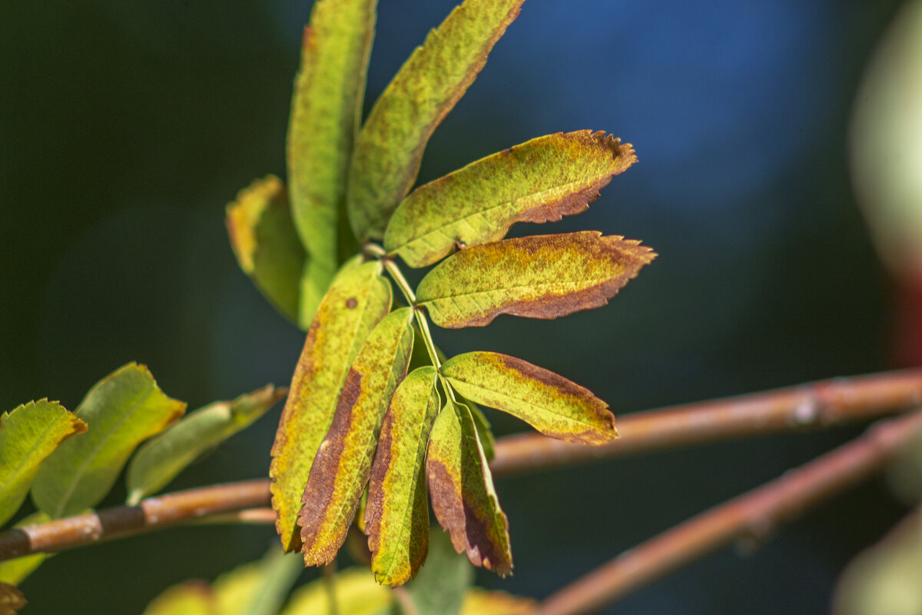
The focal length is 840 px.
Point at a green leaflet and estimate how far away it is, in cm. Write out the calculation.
Location: (322, 384)
Opposite edges: (283, 545), (366, 263)
Span in the image = sqrt((366 - 283)^2 + (545 - 263)^2) = 294 px
Real span ≈ 4.4 cm
Distance from the camera = focal length * real span / span in the image = 840 * 4.4 / 294 = 12.6 cm
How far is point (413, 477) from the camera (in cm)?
11.6
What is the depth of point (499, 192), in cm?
12.4
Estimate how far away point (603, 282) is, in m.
0.115
